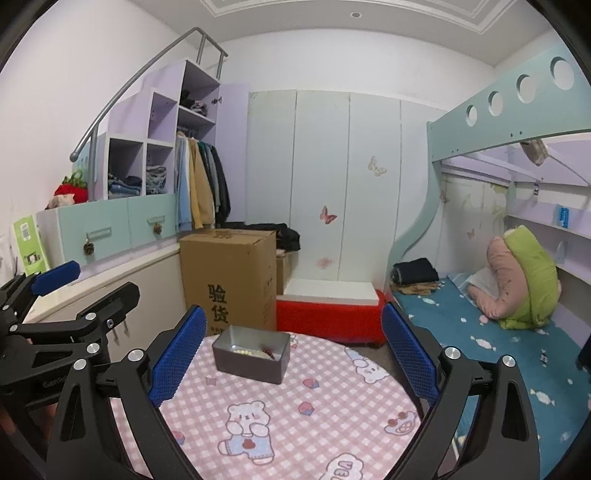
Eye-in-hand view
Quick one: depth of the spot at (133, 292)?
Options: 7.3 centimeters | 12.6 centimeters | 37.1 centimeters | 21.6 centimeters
12.6 centimeters
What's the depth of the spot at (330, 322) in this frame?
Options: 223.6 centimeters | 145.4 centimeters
145.4 centimeters
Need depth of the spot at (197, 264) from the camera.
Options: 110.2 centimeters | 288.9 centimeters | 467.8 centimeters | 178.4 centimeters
110.2 centimeters
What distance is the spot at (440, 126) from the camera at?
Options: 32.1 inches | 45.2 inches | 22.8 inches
45.2 inches
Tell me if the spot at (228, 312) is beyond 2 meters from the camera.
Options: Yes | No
No
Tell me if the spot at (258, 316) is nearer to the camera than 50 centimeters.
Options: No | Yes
No
